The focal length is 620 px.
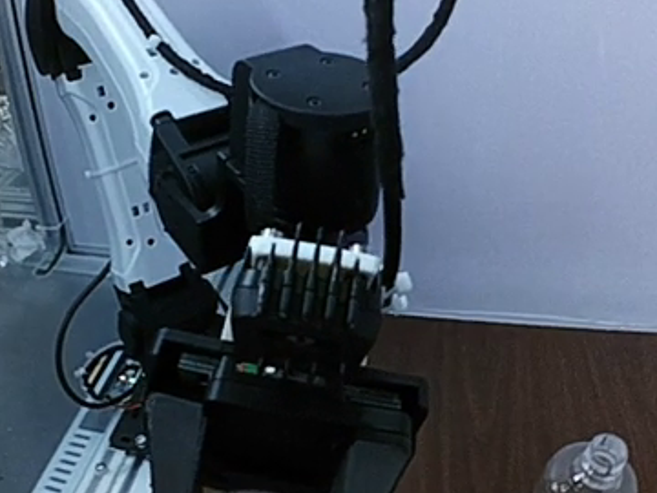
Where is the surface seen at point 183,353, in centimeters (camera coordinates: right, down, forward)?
(-4.9, 3.7, 20.7)

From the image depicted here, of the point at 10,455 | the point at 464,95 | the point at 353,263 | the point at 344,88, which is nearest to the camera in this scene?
the point at 353,263

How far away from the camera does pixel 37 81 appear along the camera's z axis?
2.217 feet

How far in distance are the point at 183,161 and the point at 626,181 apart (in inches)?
21.16

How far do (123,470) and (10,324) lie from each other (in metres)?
0.281

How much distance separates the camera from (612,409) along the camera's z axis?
23.23 inches

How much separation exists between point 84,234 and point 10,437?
32.3cm

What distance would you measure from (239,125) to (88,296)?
0.554m

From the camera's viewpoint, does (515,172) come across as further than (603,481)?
Yes

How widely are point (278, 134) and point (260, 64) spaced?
0.039m

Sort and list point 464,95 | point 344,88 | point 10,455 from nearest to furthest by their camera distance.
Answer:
point 344,88, point 10,455, point 464,95

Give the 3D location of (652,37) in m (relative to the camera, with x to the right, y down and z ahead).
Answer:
(0.338, -0.207, 0.556)

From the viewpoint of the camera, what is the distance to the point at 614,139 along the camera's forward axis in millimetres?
623

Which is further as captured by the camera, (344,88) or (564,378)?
(564,378)

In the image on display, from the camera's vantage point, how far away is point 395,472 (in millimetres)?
190

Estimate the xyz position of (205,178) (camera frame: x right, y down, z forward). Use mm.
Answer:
(-60, -33, 297)

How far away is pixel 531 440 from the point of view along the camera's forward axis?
563mm

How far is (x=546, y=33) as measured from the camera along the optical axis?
57.2cm

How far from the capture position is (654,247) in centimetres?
68.5

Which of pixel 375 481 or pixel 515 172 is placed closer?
pixel 375 481

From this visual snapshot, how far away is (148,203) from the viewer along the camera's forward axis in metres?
0.495

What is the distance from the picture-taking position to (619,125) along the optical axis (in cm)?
61.2
